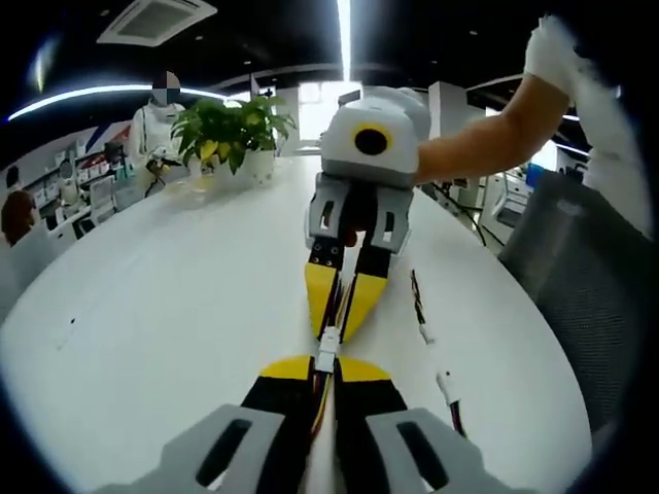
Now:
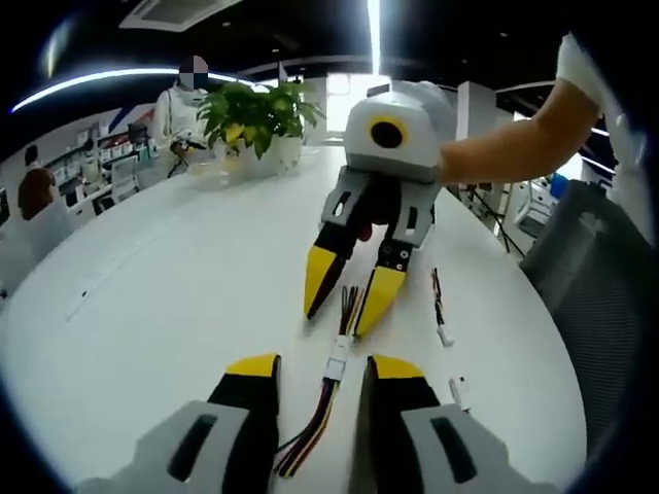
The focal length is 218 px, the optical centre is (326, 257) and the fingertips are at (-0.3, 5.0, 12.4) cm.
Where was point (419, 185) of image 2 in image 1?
[395, 190]
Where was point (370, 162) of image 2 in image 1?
[353, 169]
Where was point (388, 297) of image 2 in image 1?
[371, 303]
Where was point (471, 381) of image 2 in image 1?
[455, 376]
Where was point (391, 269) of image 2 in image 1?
[372, 275]
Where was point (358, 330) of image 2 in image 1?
[345, 337]
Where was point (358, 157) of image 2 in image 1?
[343, 165]
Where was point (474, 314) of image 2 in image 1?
[454, 310]
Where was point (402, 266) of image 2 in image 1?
[382, 272]
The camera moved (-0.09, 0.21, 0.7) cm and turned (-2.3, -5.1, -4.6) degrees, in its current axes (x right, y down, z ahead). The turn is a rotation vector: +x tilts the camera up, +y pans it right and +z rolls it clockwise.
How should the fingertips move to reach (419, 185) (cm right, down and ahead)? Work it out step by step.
Same point in image 1: (395, 190)
Lens distortion: small
Without the rotation = (395, 190) rotated by (2.3, 5.1, 4.6) degrees = (424, 185)
Disparity in x = 424 − 419 = 5 px, too small to triangulate
Depth ≈ 16.3 cm
Right of the camera ≈ 7.8 cm
Down from the camera ≈ -6.0 cm
Offset = (right, down, depth) − fingertips = (7.8, -6.0, 16.3) − (-0.3, 5.0, 12.4) = (8.1, -11.0, 3.9) cm
Would the fingertips close on that exact spot? no
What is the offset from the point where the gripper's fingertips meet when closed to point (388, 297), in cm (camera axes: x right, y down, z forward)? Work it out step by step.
Same point in image 1: (371, 303)
Lens distortion: small
Without the rotation = (371, 303) rotated by (2.3, 5.1, 4.6) degrees = (388, 299)
Disparity in y = 299 − 297 = 2 px, too small to triangulate
Depth ≈ 13.3 cm
Right of the camera ≈ 4.0 cm
Down from the camera ≈ 2.6 cm
Offset = (right, down, depth) − fingertips = (4.0, 2.6, 13.3) − (-0.3, 5.0, 12.4) = (4.3, -2.4, 0.9) cm
Would the fingertips close on that exact spot? no
